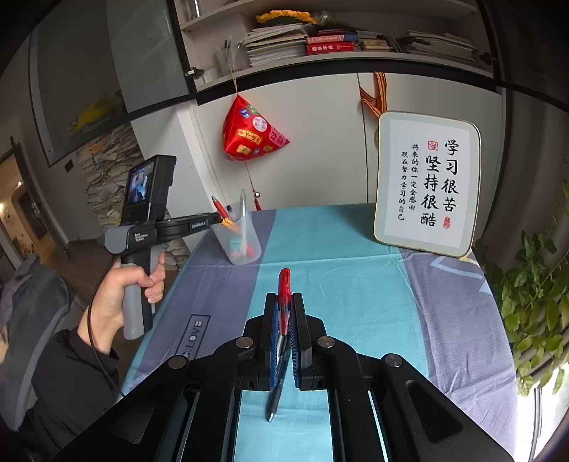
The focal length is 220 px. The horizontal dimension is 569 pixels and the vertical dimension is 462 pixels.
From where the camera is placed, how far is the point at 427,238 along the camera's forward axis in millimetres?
323

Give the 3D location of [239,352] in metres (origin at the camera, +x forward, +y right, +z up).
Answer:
(0.073, -0.016, -0.040)

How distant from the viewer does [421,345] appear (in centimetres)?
21.7

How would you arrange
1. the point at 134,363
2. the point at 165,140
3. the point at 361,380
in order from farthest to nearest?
1. the point at 165,140
2. the point at 134,363
3. the point at 361,380

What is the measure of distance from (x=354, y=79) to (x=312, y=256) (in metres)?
0.494

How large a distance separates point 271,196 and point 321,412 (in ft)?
2.227

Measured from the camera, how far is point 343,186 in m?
0.681

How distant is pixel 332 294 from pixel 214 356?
0.884ft

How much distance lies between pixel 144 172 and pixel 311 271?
0.288m

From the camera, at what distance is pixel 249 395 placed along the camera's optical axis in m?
0.219

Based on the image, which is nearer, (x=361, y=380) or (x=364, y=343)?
(x=361, y=380)

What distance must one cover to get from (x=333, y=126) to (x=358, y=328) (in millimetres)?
541

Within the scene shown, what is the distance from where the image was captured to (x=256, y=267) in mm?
395

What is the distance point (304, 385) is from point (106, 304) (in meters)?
0.222

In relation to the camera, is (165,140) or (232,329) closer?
(232,329)

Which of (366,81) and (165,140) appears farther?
(165,140)

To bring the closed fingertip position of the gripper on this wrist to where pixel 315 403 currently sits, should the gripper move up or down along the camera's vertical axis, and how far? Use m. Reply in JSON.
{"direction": "down", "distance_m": 0.147}

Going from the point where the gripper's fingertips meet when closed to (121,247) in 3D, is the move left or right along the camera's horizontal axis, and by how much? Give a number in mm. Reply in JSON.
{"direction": "left", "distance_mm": 158}

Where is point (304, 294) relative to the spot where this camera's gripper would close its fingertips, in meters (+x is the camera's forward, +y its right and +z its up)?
(0.200, 0.032, -0.042)

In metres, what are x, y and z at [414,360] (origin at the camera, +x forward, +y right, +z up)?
(0.206, 0.163, -0.145)

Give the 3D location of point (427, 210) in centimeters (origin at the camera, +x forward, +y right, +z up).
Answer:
(31.2, 24.6, 5.5)

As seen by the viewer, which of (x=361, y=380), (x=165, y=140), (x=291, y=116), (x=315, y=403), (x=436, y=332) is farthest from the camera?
(x=165, y=140)

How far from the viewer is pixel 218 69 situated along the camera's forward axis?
54.9cm

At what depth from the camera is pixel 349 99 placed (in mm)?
495

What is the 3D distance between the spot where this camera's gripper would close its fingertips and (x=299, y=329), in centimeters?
4.2

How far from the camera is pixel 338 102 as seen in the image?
20.02 inches

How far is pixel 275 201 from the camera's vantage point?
0.775 meters
